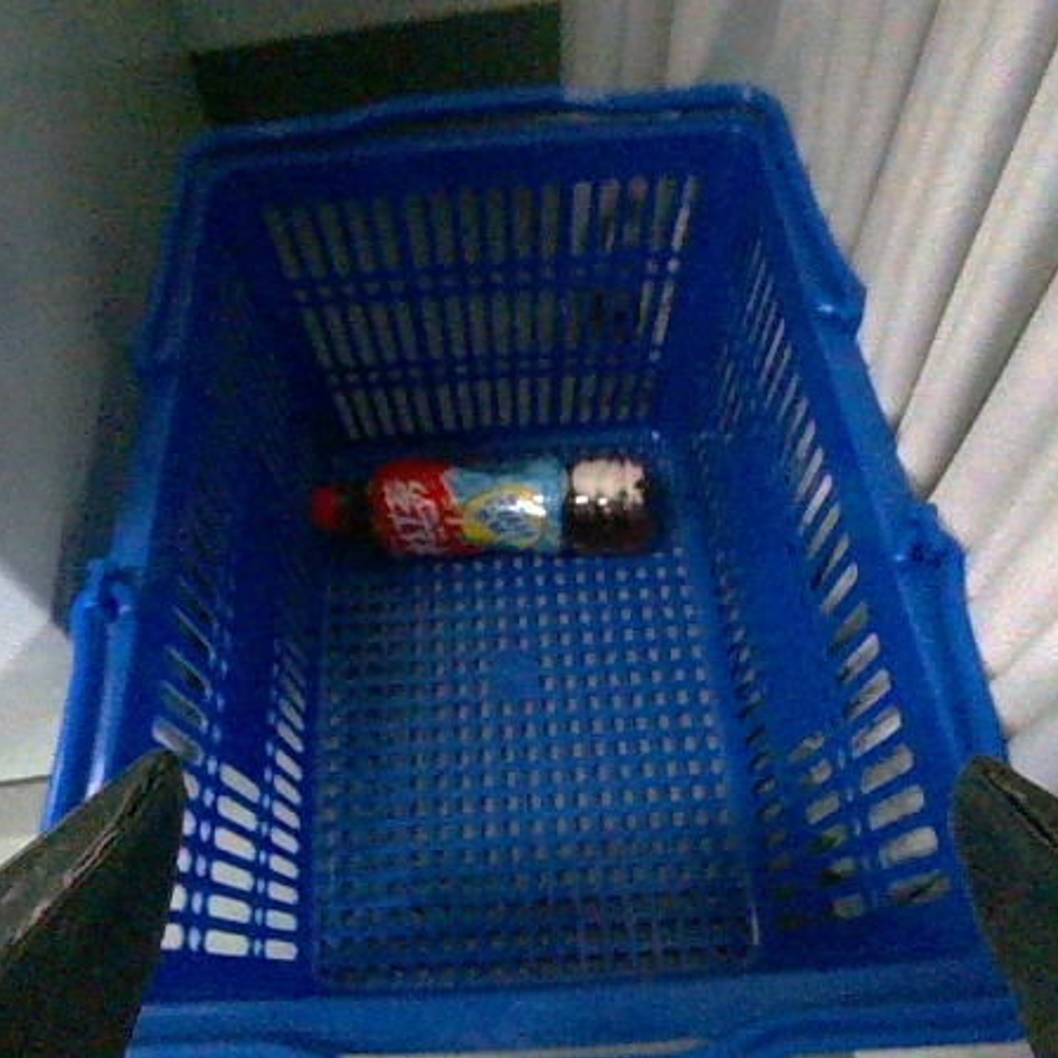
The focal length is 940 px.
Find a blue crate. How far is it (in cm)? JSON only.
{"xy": [610, 813], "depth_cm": 56.3}
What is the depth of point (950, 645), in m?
0.33
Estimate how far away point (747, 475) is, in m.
0.54
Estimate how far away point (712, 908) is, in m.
0.53
